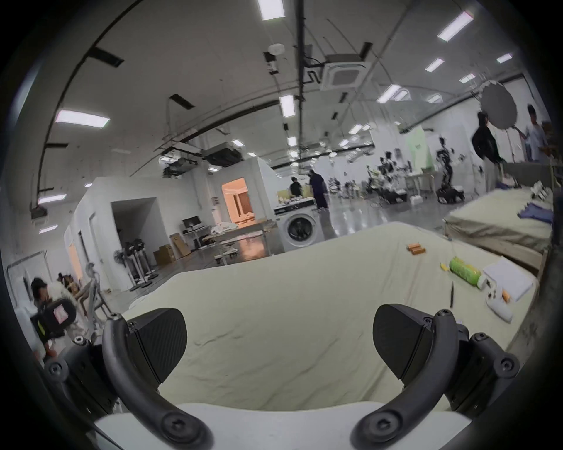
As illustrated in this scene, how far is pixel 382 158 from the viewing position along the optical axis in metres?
5.00

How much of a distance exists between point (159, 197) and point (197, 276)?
541.9cm

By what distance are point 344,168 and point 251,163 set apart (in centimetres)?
463.4

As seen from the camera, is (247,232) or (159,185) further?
(159,185)

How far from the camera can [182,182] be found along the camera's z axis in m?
6.24

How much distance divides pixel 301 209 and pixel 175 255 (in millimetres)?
5021

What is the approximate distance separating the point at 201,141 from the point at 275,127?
12.931 feet

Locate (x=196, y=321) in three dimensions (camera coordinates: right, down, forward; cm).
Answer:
(-37.4, 42.2, 59.1)

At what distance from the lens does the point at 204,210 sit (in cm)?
674.8

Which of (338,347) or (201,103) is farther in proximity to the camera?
(201,103)

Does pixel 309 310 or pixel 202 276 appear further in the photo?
pixel 202 276

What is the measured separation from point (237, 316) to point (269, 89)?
7.15 metres

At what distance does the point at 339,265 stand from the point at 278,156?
888.9 cm

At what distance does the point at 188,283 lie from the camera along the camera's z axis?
106.9cm

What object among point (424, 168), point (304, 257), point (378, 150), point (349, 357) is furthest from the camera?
point (378, 150)

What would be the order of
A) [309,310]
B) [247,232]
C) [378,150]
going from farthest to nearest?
[378,150] → [247,232] → [309,310]

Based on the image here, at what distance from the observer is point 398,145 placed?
17.728 ft

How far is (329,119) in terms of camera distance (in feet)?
25.80

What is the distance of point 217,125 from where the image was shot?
4227 millimetres

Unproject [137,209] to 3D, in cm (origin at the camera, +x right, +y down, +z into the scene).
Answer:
(-560.8, -60.1, 488.0)

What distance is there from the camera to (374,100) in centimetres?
521.5

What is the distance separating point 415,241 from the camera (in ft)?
2.29

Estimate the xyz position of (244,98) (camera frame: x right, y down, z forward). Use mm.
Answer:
(-1455, -4984, 5243)
